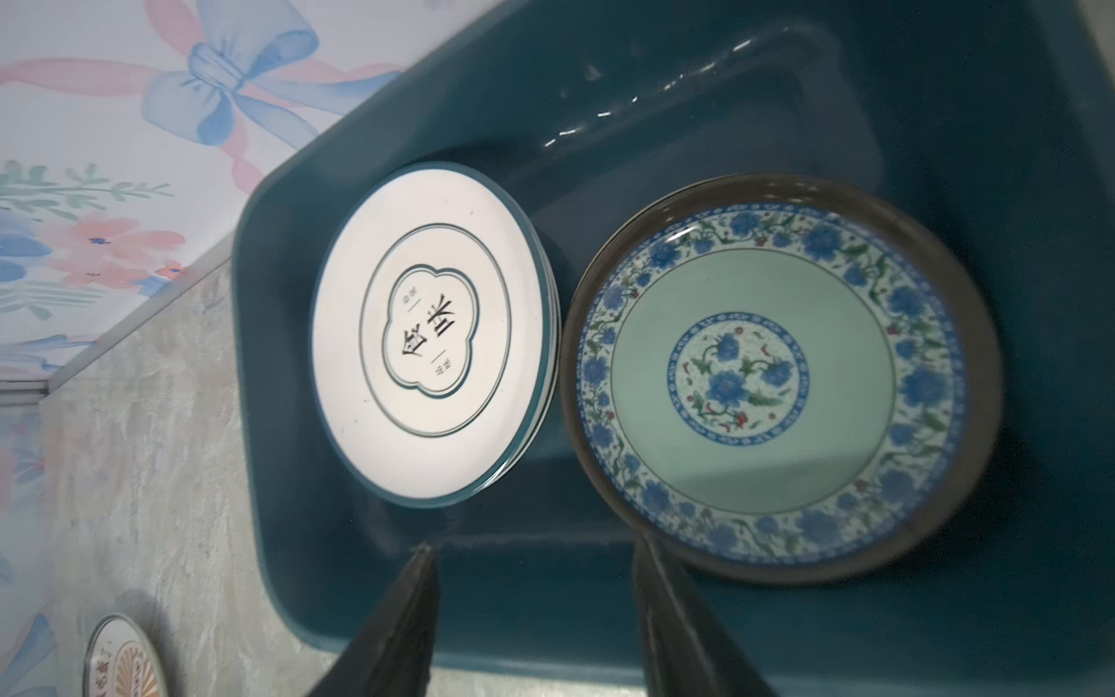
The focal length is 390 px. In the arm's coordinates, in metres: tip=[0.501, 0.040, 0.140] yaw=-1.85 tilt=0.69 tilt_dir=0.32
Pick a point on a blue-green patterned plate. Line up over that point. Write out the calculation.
Blue-green patterned plate: pixel (780, 354)
Where the gripper would land: (620, 486)
Gap right in the picture ≈ 0.066 m
Gap up in the picture ≈ 0.055 m
Picture right, in the arm's axes = (cos(yaw), sin(yaw)) = (cos(-1.85), sin(-1.85)) = (-0.276, -0.961)
Picture up, in the arm's axes = (-sin(yaw), cos(yaw)) = (0.961, -0.276)
Move = gap right × picture right + gap up × picture up = 0.066 × (-0.276, -0.961) + 0.055 × (0.961, -0.276) = (0.035, -0.079) m
New position = tip + move = (0.501, 0.040) + (0.035, -0.079) = (0.536, -0.039) m
Distance to move = √(0.035² + (-0.079)²) = 0.086 m
Lined up already (within 0.02 m)? 0.086 ≥ 0.02, so no
